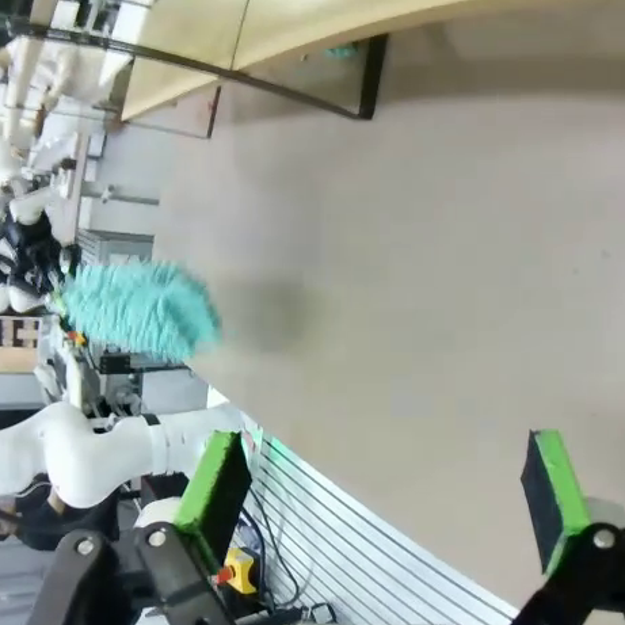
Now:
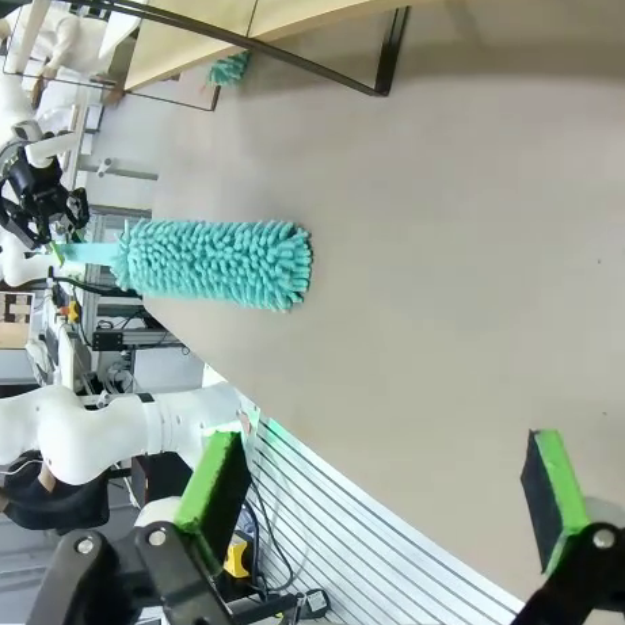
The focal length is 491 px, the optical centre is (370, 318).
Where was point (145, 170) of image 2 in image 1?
[147, 195]
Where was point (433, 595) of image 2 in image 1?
[434, 606]
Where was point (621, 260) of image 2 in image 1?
[596, 270]
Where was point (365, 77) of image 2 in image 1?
[349, 103]
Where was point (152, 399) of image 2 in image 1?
[158, 421]
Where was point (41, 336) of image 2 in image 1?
[49, 361]
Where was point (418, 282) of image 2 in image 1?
[404, 299]
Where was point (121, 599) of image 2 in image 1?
on the gripper
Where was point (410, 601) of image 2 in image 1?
[411, 611]
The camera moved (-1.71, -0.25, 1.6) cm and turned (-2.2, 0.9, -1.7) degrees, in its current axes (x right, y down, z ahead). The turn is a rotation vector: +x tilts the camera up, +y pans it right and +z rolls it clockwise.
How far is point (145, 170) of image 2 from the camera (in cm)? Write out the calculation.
Match in image 1: (147, 195)
Lens distortion: too large to triangulate
Estimated depth ≈ 249.8 cm
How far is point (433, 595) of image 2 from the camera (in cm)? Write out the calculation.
Match in image 1: (434, 606)
Lens distortion: too large to triangulate
Estimated depth ≈ 58.5 cm
